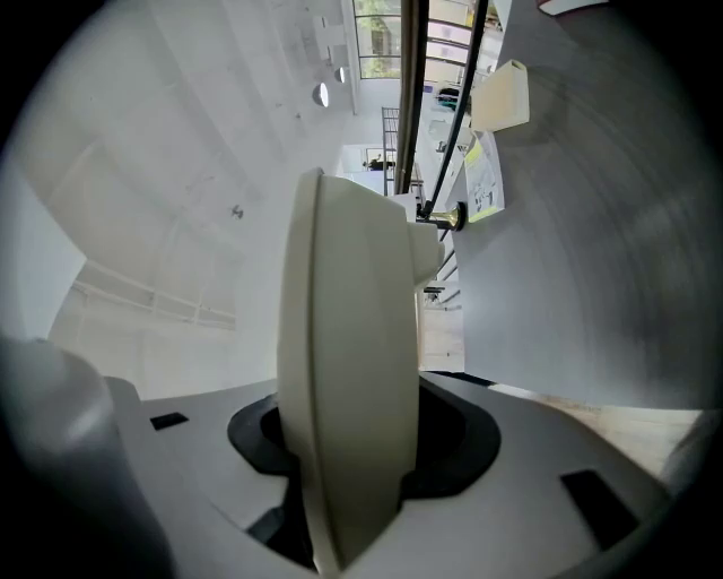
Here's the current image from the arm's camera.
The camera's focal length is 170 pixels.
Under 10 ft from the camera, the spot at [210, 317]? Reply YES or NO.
YES
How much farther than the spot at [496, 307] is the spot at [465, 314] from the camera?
approx. 0.6 ft
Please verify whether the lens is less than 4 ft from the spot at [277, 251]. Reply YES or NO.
NO
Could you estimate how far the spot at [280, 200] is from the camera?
approx. 10.5 ft
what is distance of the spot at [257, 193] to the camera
approx. 9.8 ft
